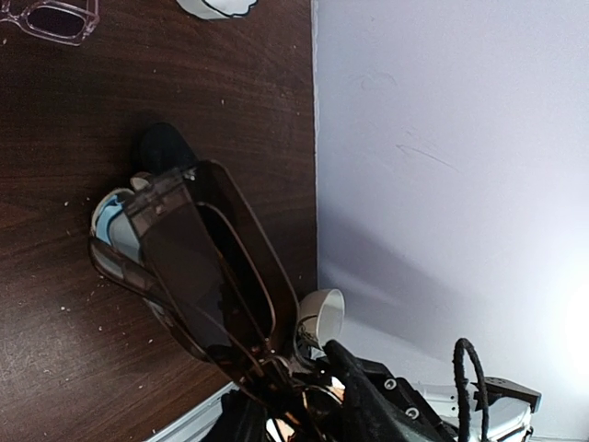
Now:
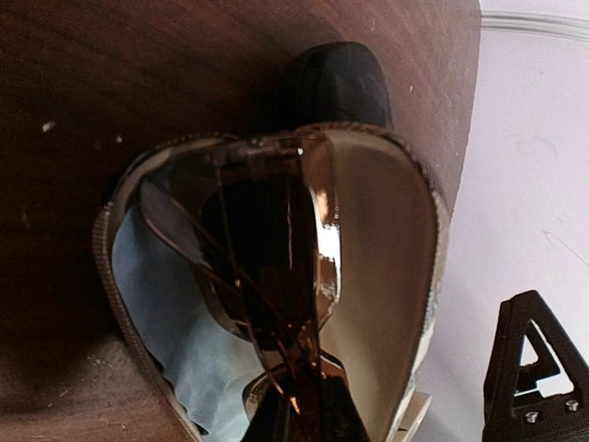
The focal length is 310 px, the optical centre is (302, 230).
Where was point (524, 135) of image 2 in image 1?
[365, 75]
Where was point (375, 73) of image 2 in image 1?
[167, 134]
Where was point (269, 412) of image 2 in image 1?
on the gripper
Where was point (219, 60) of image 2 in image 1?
[108, 158]
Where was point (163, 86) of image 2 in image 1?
[93, 177]
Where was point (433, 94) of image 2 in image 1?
[248, 92]
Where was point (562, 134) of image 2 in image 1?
[397, 65]
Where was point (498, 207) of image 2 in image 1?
[357, 138]
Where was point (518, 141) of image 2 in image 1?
[362, 81]
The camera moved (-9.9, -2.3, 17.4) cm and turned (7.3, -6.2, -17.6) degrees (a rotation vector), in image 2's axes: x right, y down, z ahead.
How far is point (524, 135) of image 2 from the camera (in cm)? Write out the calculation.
In image 1: (365, 75)
Lens distortion: too large to triangulate
Estimated depth ~ 40.8 cm
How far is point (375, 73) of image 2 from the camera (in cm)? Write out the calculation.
In image 1: (167, 134)
Lens distortion: too large to triangulate
Estimated depth ~ 11.0 cm
